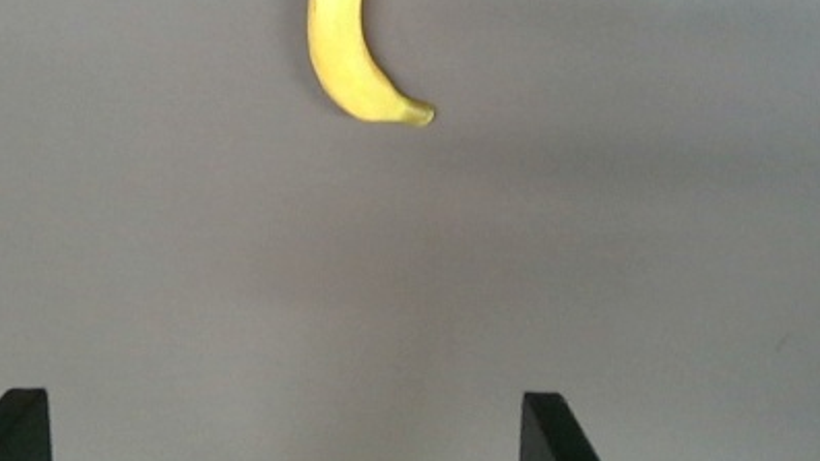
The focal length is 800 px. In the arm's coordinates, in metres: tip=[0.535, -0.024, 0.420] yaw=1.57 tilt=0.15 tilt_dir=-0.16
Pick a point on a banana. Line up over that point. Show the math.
Banana: pixel (350, 75)
Where the gripper would land: (332, 86)
Gap right in the picture ≈ 0.012 m
Gap up in the picture ≈ 0.008 m
Picture right, in the arm's axes = (cos(yaw), sin(yaw)) = (cos(1.57), sin(1.57)) = (0.001, 1.000)
Picture up, in the arm's axes = (-sin(yaw), cos(yaw)) = (-1.000, 0.001)
Move = gap right × picture right + gap up × picture up = 0.012 × (0.001, 1.000) + 0.008 × (-1.000, 0.001) = (-0.008, 0.012) m
Goal = tip + move = (0.535, -0.024) + (-0.008, 0.012) = (0.527, -0.012) m
Length of the move = √((-0.008)² + 0.012²) = 0.014 m
Lined up before moving (within 0.02 m)? 0.014 < 0.02, so yes
